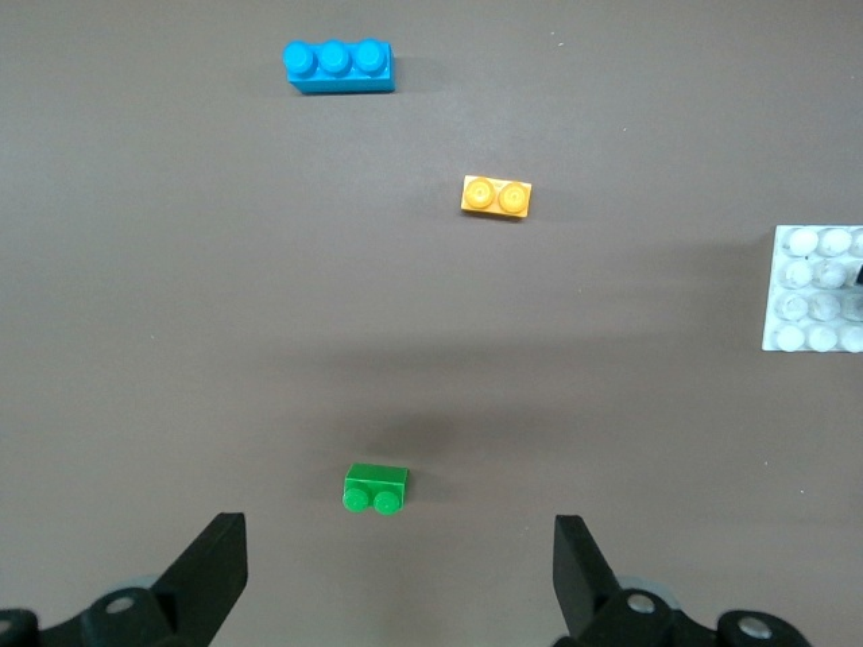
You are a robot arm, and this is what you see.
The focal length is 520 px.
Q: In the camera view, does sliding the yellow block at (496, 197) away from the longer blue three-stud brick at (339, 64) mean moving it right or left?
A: right
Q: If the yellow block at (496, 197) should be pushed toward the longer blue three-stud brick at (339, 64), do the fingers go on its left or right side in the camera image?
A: right
